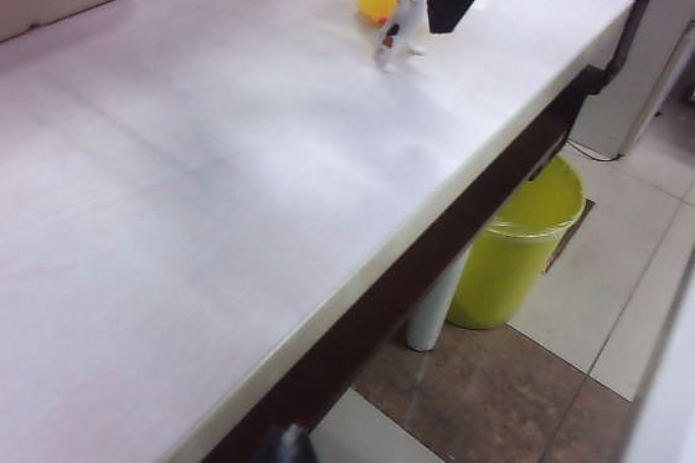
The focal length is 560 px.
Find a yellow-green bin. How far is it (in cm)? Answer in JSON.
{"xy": [513, 248], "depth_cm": 88.8}
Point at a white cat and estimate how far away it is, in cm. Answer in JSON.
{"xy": [405, 21], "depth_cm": 31.4}
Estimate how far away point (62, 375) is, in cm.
18.5
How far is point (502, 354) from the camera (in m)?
1.023
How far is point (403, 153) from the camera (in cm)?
26.9
